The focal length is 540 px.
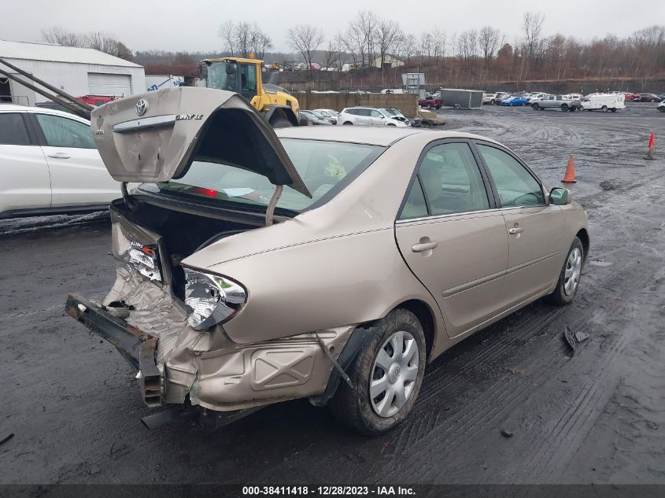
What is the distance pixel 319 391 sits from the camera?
262cm

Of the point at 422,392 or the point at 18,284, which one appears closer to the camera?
the point at 422,392

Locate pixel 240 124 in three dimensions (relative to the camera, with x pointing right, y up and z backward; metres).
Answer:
(-0.45, 0.60, -2.62)

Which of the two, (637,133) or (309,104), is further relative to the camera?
(309,104)

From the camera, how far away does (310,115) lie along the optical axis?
32.5 metres

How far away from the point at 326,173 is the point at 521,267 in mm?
1740

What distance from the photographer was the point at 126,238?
3.38 m

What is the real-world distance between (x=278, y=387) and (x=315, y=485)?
54 cm

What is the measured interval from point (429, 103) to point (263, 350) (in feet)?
199

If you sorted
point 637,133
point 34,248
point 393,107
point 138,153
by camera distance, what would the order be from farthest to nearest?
point 393,107 → point 637,133 → point 34,248 → point 138,153

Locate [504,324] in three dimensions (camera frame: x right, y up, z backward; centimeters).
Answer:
(145, -64, -457)

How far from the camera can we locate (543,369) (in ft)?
12.5

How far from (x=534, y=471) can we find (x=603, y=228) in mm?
6656

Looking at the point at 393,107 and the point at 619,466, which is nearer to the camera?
the point at 619,466

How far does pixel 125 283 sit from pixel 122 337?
755mm

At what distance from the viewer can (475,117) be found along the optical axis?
46.8 m

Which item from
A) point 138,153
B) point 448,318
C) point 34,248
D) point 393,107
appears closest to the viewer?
point 138,153

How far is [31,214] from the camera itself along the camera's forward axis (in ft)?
22.6

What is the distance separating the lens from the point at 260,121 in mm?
2586

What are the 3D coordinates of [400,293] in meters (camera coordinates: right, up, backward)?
(0.36, -0.23, -2.84)

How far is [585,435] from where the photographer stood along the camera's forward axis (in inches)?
121

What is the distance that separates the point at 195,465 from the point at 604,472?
2.07 m

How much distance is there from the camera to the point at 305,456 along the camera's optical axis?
9.16 feet
